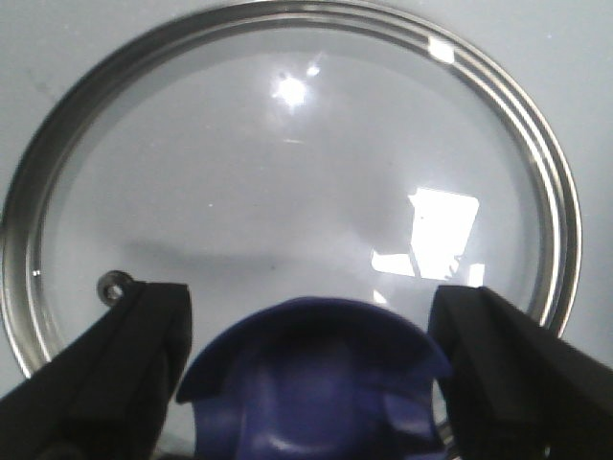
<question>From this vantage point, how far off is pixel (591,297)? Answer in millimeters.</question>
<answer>173 millimeters</answer>
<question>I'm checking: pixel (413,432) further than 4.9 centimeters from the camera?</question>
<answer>yep</answer>
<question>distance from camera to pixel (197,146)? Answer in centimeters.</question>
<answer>13.9 centimeters</answer>
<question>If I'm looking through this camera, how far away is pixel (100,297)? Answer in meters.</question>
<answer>0.150 meters</answer>
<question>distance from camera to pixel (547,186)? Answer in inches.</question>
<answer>6.0 inches</answer>
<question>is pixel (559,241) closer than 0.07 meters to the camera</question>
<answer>nope</answer>
